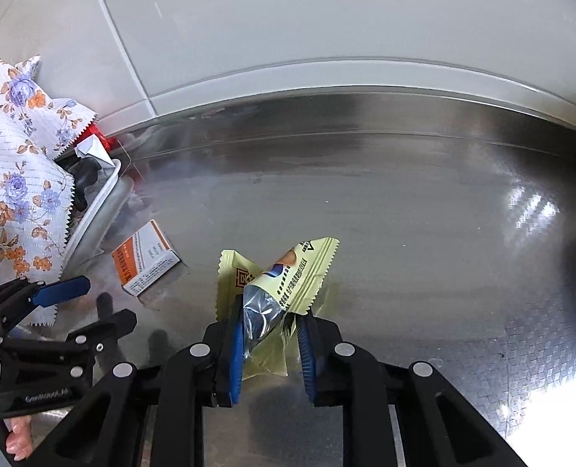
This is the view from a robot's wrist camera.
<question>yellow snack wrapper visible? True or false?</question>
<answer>True</answer>
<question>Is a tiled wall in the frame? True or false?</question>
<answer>True</answer>
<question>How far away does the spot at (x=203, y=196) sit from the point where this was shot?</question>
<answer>0.239 m</answer>
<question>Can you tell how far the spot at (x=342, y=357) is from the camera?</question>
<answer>0.073 m</answer>
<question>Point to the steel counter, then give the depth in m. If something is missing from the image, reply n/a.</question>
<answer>(x=444, y=220), 0.175 m</answer>
